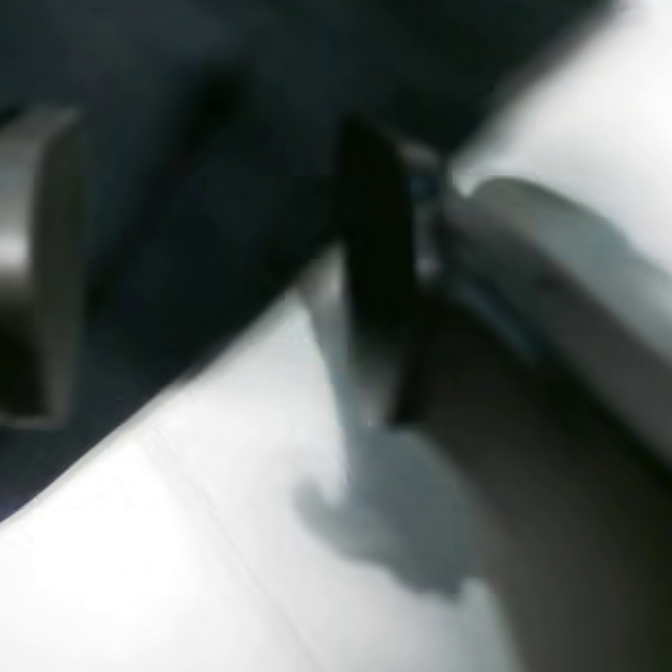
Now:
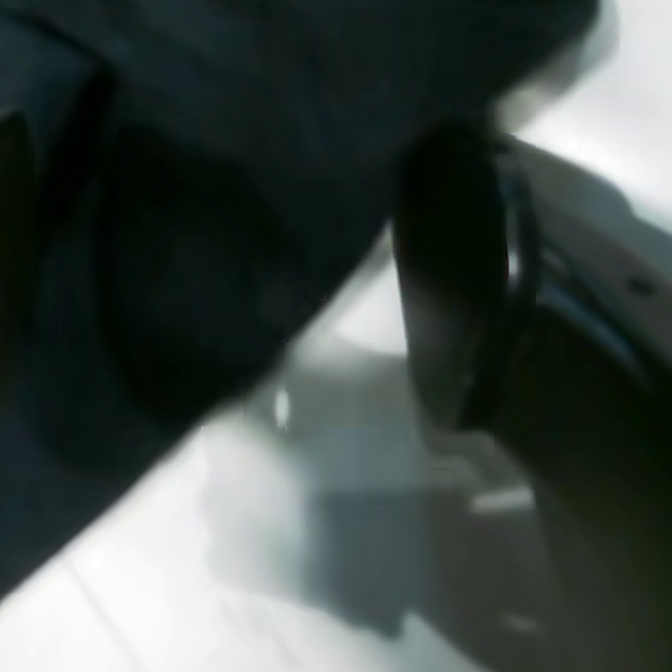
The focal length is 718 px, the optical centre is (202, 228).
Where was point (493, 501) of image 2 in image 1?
hidden
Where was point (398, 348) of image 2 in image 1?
hidden
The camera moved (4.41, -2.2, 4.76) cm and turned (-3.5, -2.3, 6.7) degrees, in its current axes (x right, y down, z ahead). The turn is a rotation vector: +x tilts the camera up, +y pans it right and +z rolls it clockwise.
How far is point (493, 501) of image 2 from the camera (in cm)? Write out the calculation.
In image 1: hidden, so can't triangulate
Depth ≈ 11.7 cm
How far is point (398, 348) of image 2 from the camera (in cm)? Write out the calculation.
In image 1: hidden, so can't triangulate
Depth ≈ 11.4 cm
